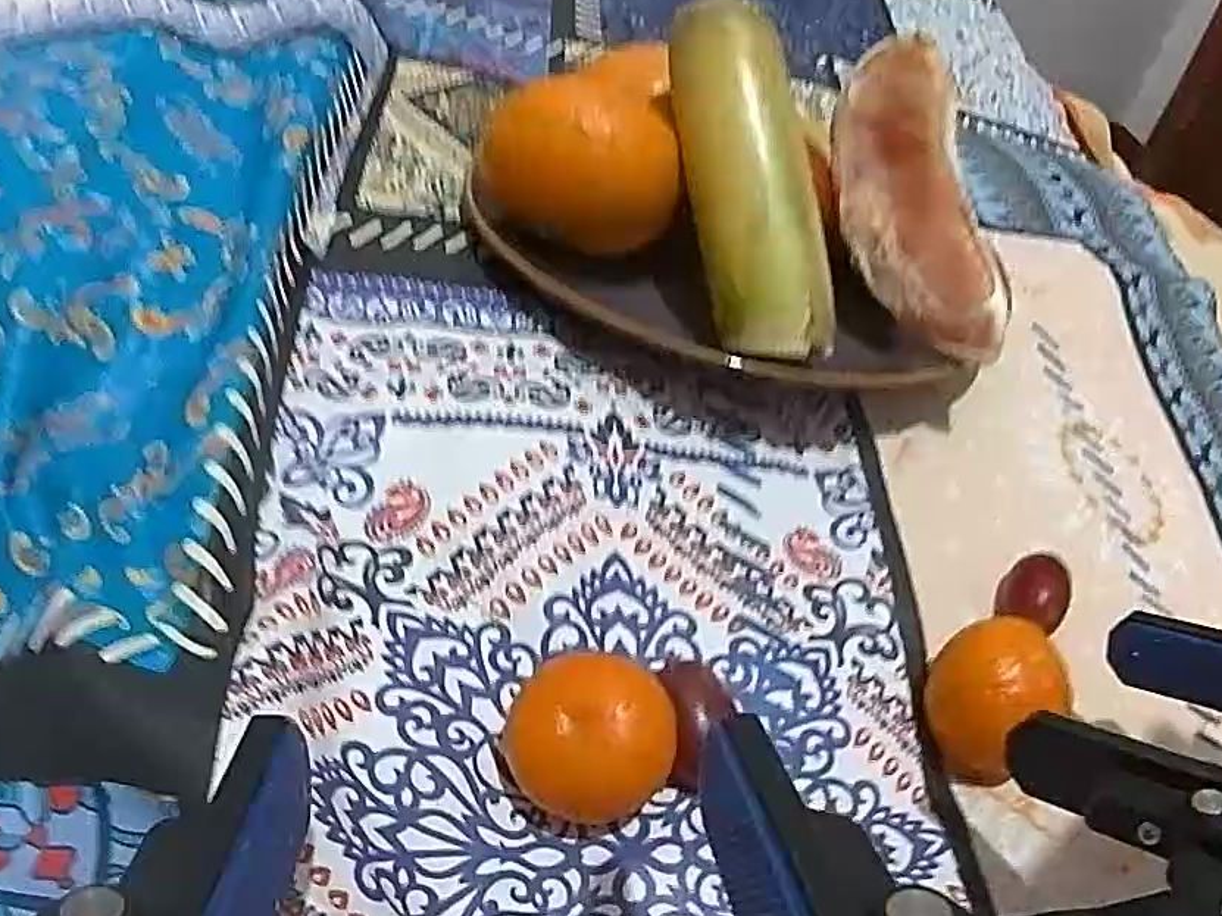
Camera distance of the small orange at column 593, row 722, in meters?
The camera is 0.167 m from the small orange at column 593, row 722.
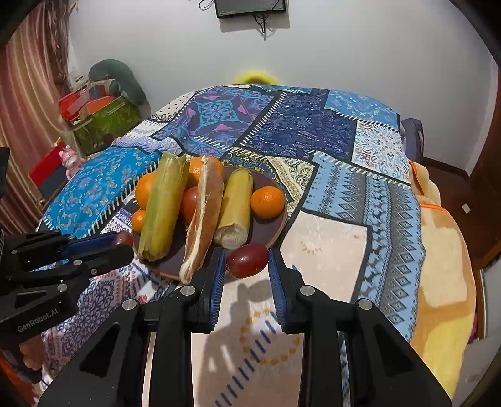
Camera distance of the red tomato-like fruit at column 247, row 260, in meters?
The camera is 0.109 m from the red tomato-like fruit at column 247, row 260.
